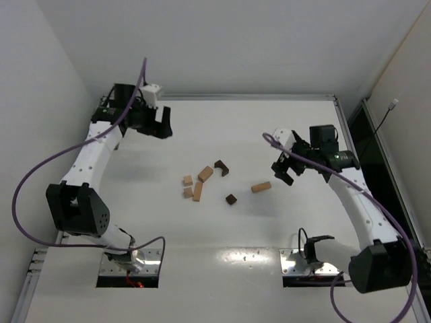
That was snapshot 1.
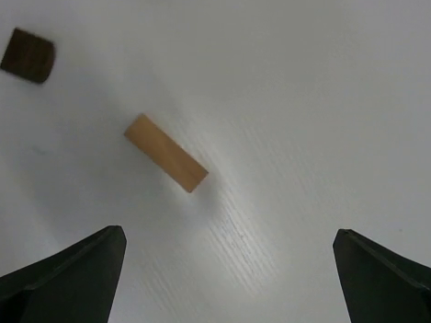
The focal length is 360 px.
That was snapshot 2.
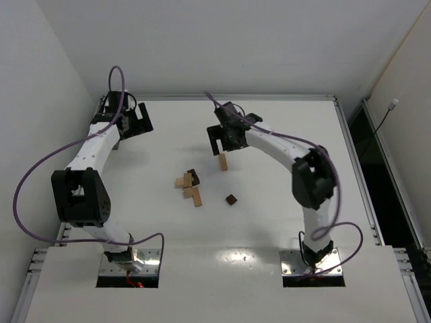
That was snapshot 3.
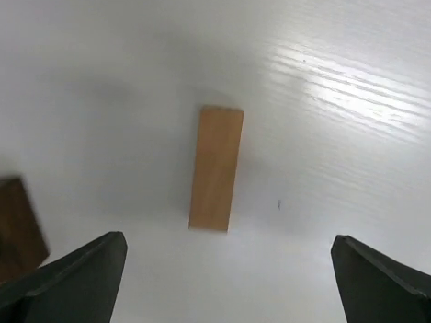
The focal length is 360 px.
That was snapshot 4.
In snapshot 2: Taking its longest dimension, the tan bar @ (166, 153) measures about 7.6 cm.
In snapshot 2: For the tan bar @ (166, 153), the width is 2.3 cm.
